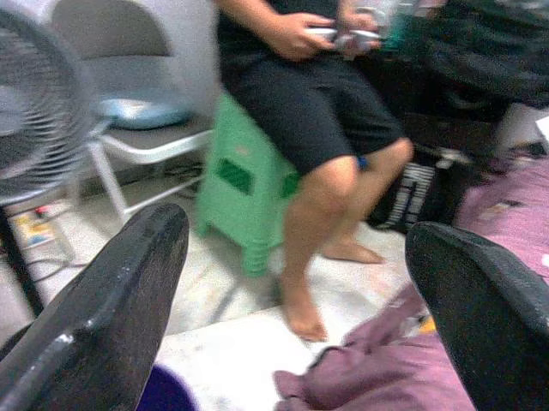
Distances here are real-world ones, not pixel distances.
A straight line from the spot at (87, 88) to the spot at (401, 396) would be 65.9 cm long.
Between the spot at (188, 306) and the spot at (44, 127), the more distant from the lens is the spot at (188, 306).
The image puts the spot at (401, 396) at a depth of 48.6 cm.
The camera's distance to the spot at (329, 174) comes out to 77.2 cm.
